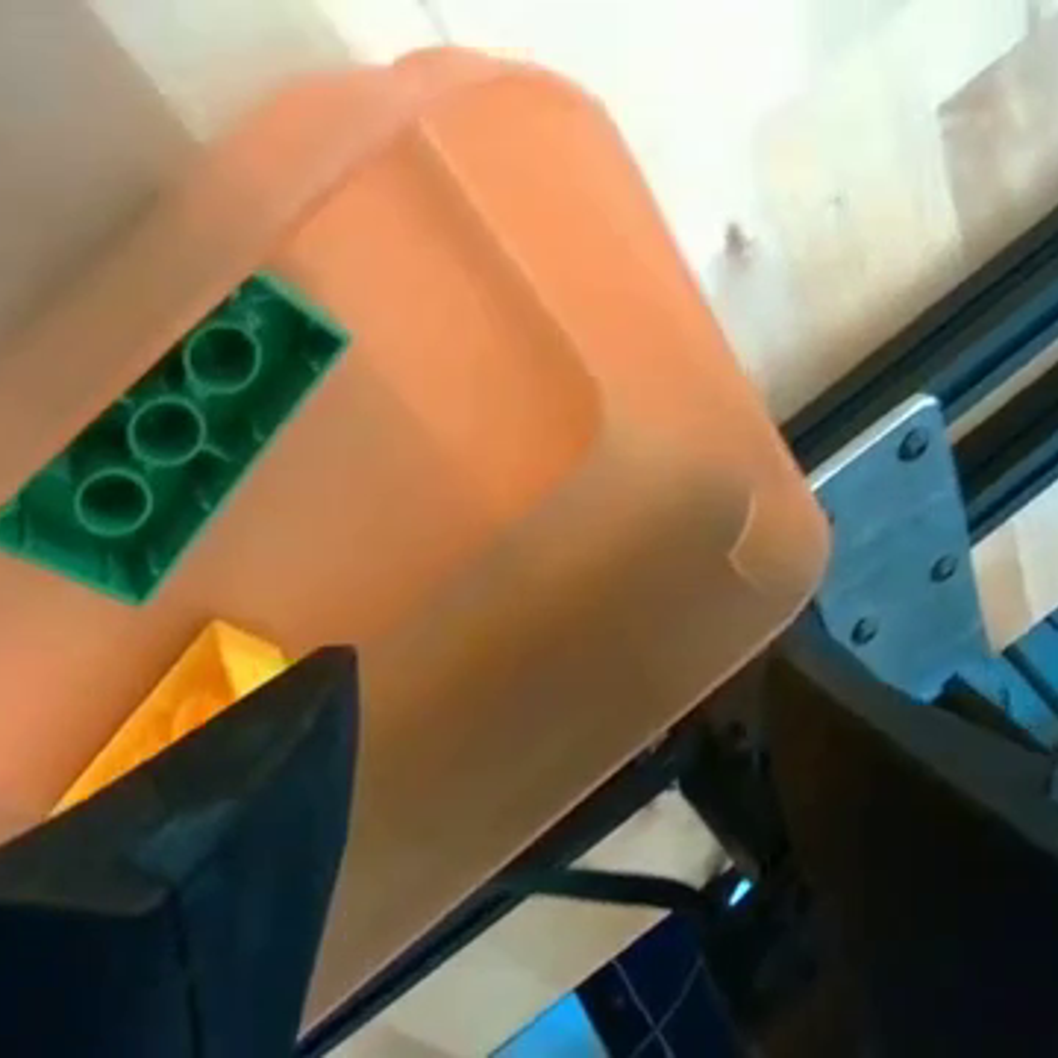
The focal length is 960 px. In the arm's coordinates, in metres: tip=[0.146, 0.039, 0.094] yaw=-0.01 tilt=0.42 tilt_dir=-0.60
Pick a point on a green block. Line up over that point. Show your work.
Green block: at (163, 436)
Spot straight below the gripper: (356, 346)
Offset right in the image: about -0.039 m
Offset up in the image: about -0.002 m
Image right, in the arm's axes = (cos(yaw), sin(yaw)) = (cos(-0.01), sin(-0.01)) = (1.000, -0.010)
Image up, in the arm's axes = (-sin(yaw), cos(yaw)) = (0.010, 1.000)
Move = offset right * image right + offset up * image up = -0.039 * (1.000, -0.010) + (-0.002) * (0.010, 1.000) = (-0.039, -0.002) m
New position = tip + move = (0.146, 0.039) + (-0.039, -0.002) = (0.107, 0.037) m
Length of the move = sqrt((-0.039)^2 + (-0.002)^2) = 0.039 m
Lined up before the move (within 0.02 m)? 0.039 >= 0.02, so no
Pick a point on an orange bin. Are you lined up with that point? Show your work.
Orange bin: at (727, 559)
Spot straight below the gripper: (356, 346)
Offset right in the image: about 0.081 m
Offset up in the image: about -0.056 m
Image right, in the arm's axes = (cos(yaw), sin(yaw)) = (cos(-0.01), sin(-0.01)) = (1.000, -0.010)
Image up, in the arm's axes = (-sin(yaw), cos(yaw)) = (0.010, 1.000)
Move = offset right * image right + offset up * image up = 0.081 * (1.000, -0.010) + (-0.056) * (0.010, 1.000) = (0.080, -0.057) m
New position = tip + move = (0.146, 0.039) + (0.080, -0.057) = (0.226, -0.018) m
Length of the move = sqrt(0.080^2 + (-0.057)^2) = 0.098 m
Lined up (within 0.02 m)? 0.098 >= 0.02, so no
